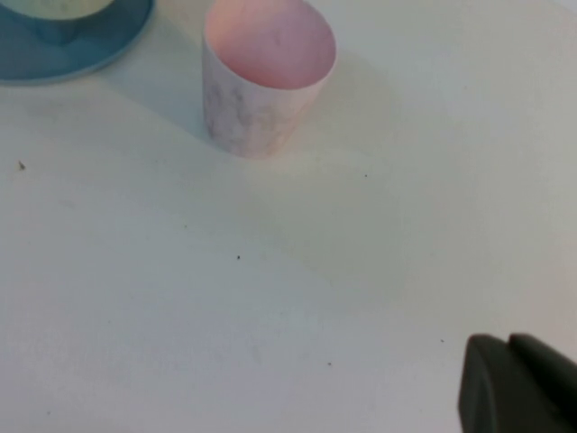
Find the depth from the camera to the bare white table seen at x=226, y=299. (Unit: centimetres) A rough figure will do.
The bare white table seen at x=226, y=299 sits about 32 cm away.
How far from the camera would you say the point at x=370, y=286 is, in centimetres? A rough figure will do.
35 cm, roughly.
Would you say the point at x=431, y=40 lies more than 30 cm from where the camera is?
yep
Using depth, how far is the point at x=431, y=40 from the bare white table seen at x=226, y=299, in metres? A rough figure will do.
They're about 0.30 m apart.
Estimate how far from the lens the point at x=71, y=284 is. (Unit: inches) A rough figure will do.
The camera is 12 in from the point at x=71, y=284.
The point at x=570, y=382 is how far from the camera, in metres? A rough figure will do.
I'd estimate 0.09 m.
